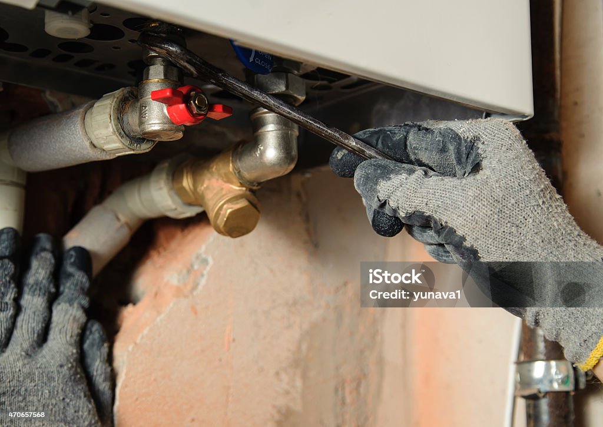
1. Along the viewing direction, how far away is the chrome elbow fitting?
approximately 589 mm
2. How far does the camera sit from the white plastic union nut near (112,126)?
approximately 544 mm
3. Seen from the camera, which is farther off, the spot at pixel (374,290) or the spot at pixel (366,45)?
the spot at pixel (374,290)
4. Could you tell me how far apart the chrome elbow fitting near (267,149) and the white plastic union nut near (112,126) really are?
approximately 108 mm
